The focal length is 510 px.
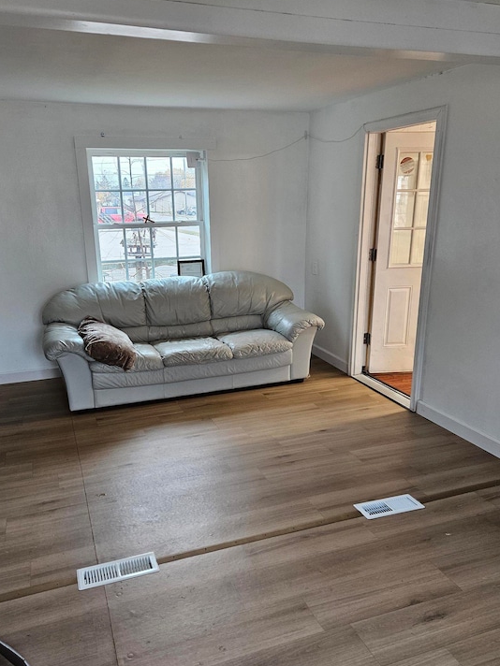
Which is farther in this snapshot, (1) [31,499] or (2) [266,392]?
(2) [266,392]

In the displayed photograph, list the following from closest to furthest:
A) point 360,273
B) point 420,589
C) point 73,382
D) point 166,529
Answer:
point 420,589 → point 166,529 → point 73,382 → point 360,273

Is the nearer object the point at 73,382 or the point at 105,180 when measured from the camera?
the point at 73,382

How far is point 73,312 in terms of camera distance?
4.38 meters

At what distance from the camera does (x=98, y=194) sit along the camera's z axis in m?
4.82

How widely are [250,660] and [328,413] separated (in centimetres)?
234

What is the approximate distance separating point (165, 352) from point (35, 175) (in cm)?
195

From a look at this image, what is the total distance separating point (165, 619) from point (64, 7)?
2.28 m

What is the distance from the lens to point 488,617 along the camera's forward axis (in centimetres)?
198

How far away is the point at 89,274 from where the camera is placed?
4781mm

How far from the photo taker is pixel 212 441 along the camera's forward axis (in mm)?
3493

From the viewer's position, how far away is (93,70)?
333 centimetres

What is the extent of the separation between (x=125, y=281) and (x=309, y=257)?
75.9 inches

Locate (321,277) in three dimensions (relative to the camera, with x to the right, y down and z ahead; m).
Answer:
(0.72, -0.56, 5.29)

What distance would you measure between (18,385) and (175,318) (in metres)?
1.56

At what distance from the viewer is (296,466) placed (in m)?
3.16

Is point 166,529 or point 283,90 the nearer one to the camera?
point 166,529

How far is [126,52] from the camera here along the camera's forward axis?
2.94 m

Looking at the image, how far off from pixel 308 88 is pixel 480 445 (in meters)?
2.89

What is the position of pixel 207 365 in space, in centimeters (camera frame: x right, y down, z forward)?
(-36, 27, 427)

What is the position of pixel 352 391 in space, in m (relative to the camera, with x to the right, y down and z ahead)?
(0.89, 0.51, 4.48)

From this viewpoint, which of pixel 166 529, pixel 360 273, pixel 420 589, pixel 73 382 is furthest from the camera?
pixel 360 273

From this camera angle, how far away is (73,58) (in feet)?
9.97
